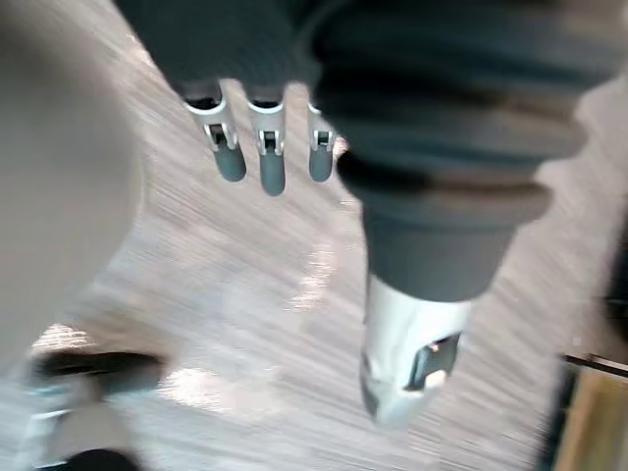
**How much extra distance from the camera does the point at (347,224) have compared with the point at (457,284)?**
roughly 617mm

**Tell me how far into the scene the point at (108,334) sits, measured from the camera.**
roughly 488mm

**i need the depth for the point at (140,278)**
roughly 511mm

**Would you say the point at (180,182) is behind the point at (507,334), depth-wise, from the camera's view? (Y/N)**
N

